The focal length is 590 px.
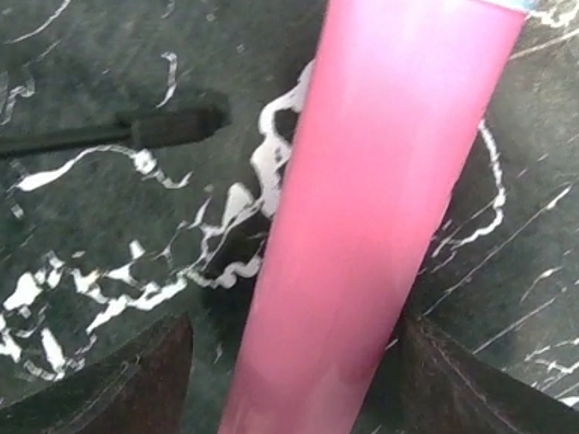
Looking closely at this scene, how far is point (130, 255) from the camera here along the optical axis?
16.5 cm

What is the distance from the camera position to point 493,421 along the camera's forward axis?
0.08 m

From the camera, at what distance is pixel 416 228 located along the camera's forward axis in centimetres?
11.4

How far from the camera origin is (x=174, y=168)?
0.15 metres

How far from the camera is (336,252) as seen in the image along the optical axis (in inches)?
4.52

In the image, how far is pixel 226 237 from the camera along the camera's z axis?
15.6 cm

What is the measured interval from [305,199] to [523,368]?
0.254 feet

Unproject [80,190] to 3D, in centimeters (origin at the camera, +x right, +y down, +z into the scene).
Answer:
(-5.7, -0.7, 16.2)

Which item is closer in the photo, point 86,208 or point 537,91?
point 537,91

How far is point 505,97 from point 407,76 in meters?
0.04

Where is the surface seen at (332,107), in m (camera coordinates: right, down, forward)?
(0.008, -0.020, 0.109)

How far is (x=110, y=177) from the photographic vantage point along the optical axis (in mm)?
159

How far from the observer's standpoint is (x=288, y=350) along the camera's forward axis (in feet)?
0.41

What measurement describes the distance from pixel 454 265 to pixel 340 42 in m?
0.07

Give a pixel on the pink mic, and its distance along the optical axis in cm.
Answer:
(373, 214), 11.1 cm

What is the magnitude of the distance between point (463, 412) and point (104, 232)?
0.11 m
